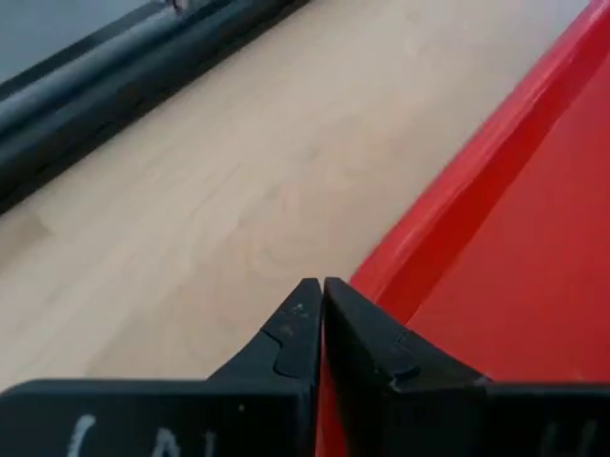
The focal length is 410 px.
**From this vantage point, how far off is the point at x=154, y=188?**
6.0 in

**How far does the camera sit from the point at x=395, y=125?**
7.1 in

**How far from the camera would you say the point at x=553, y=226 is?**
6.6 in

